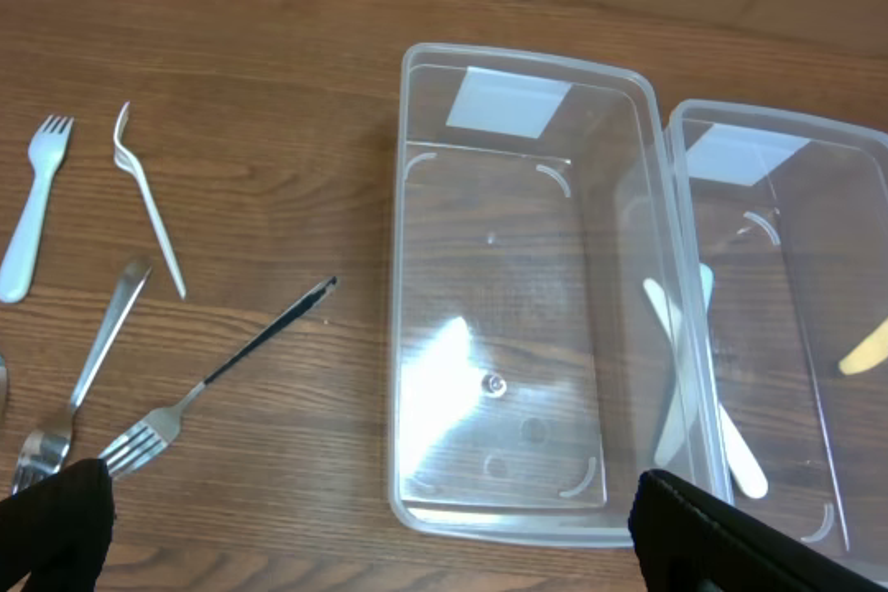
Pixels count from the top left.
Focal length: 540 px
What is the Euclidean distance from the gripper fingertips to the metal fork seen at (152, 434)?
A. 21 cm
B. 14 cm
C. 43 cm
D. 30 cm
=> D
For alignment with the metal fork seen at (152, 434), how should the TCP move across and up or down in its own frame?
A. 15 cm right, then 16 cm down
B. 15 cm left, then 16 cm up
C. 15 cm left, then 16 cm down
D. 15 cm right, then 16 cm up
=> C
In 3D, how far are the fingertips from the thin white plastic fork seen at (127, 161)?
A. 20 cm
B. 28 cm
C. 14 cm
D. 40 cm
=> D
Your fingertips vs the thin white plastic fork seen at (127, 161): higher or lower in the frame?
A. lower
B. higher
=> A
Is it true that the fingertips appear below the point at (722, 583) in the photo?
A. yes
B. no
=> B
